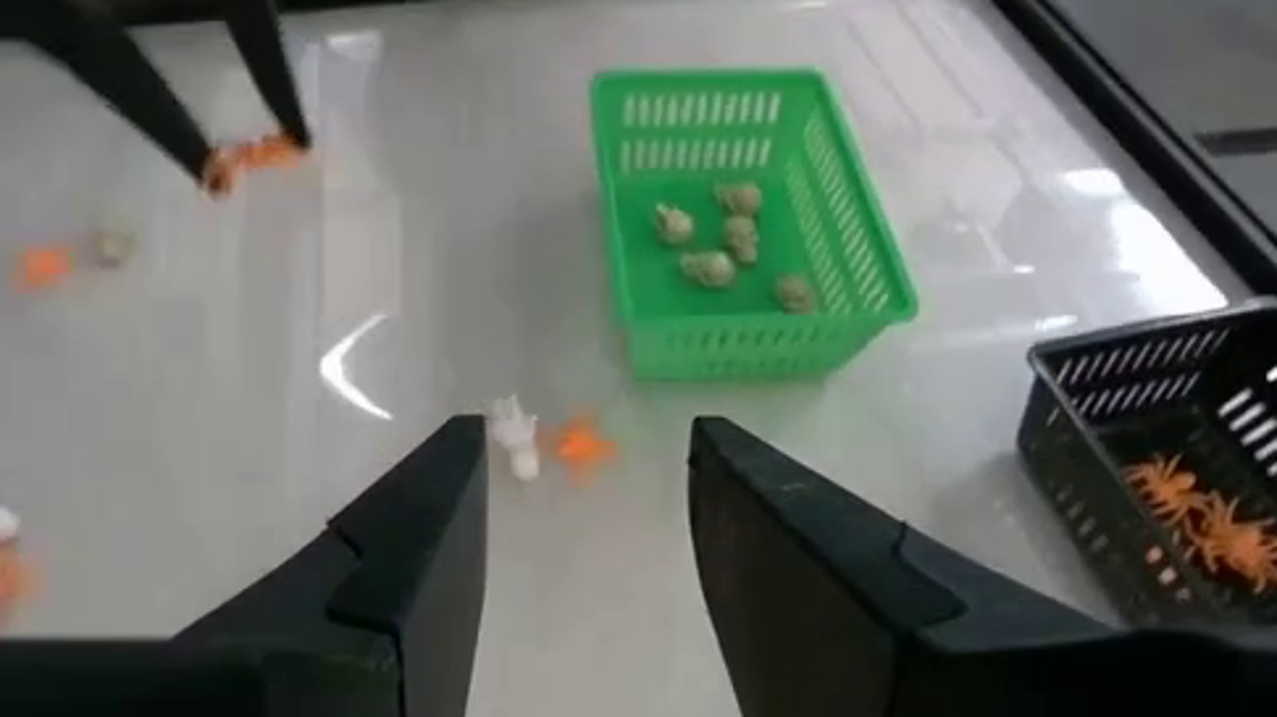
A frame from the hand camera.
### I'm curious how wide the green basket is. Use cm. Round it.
12cm

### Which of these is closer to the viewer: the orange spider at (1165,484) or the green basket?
the orange spider

